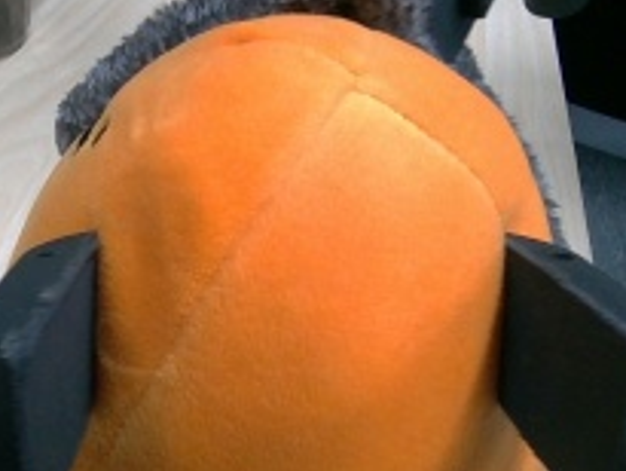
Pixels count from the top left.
Prompt: How far away does the point at (245, 279) sit from the point where this was shot?
A: 3.1 inches
B: 4.5 inches
C: 6.6 inches
D: 2.2 inches
Response: A

Prompt: How far off is the point at (138, 307) from whoever took this picture?
A: 6.0 inches
B: 3.2 inches
Response: B

Prompt: What's the camera depth reading for the point at (490, 325)?
A: 3.6 inches
B: 1.8 inches
Response: A

Prompt: Guess how far the point at (325, 160) is from the lens.
A: 13.4 inches
B: 5.2 inches
C: 3.3 inches
D: 8.4 inches
Response: C

Prompt: Give me the depth of the point at (300, 350).
A: 1.8 inches
B: 3.1 inches
Response: B

Prompt: What is the distance between the camera and the point at (309, 258)?
A: 6.5 inches
B: 13.1 inches
C: 3.2 inches
Response: C

Prompt: What's the range from the camera to the point at (557, 267)?
A: 6.3 inches
B: 3.4 inches
Response: B

